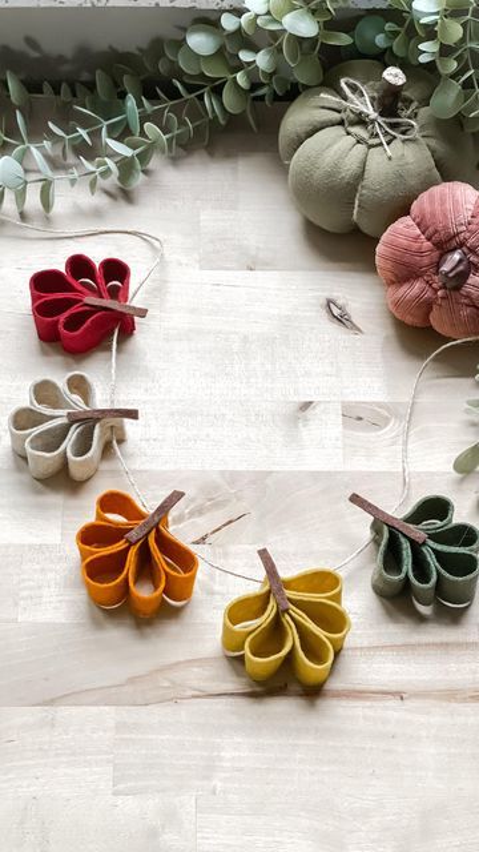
What is the distance between the camera and the pumpkin stem near (390, 92) in cm?
106.5 centimetres from the camera.
Quick one: depth of the spot at pixel (461, 204) in cm?
It's roughly 105.4 centimetres from the lens.
Let me know the depth of the brown leather tab near (389, 519). In cm, please.
Approximately 102.1 centimetres.
How far does the camera sit from the twine string near (373, 115) in cm?
108.5 centimetres, roughly.
